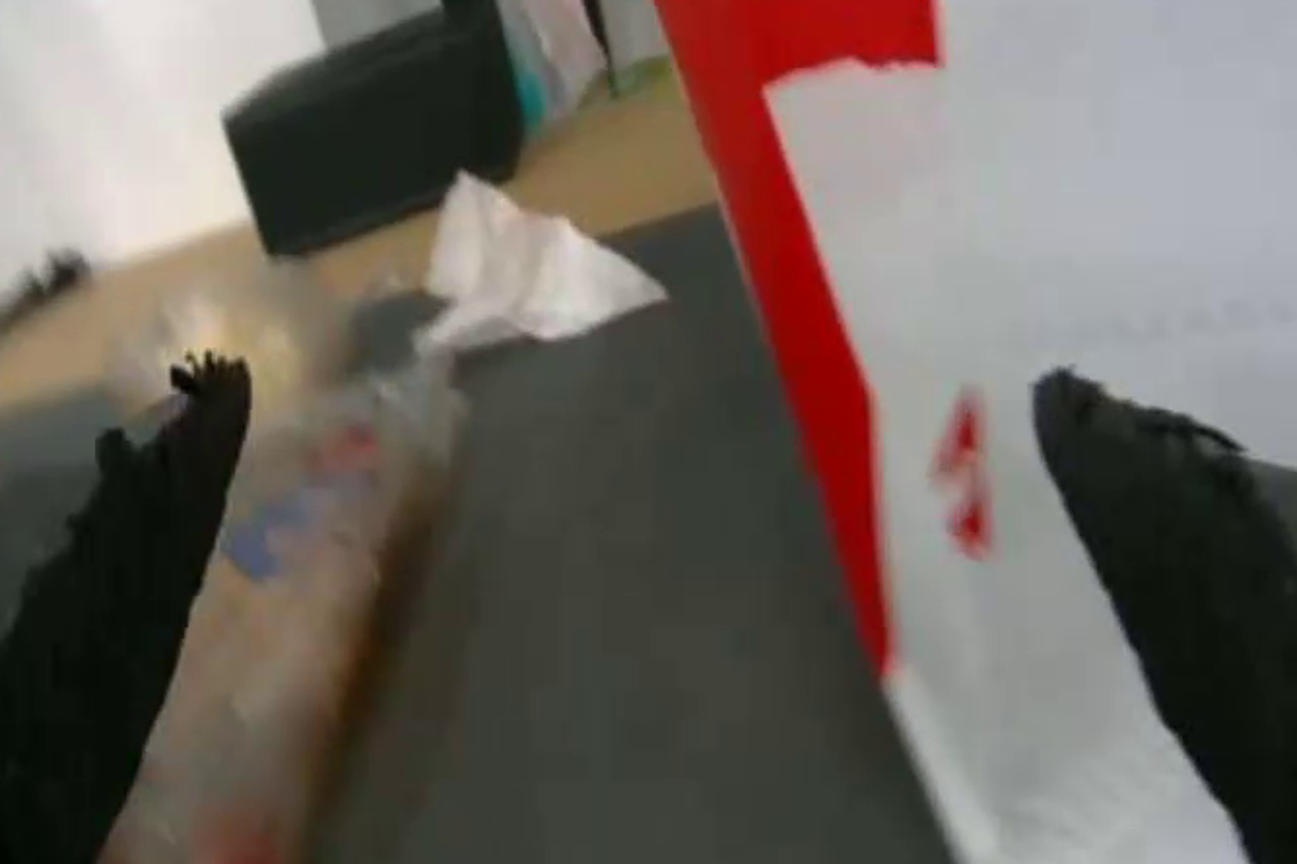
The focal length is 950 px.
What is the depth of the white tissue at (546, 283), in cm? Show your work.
True span ≈ 11.1 cm
Opposite edges: (432, 261), (649, 304)
Span in pixels = √((649 - 432)² + (304 - 261)²) = 221 px
Depth = focal length · true span / span in pixels = 950 · 11.1 / 221 = 47.7 cm
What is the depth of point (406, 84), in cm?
68.5
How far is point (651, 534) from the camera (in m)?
0.322
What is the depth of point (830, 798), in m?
0.225
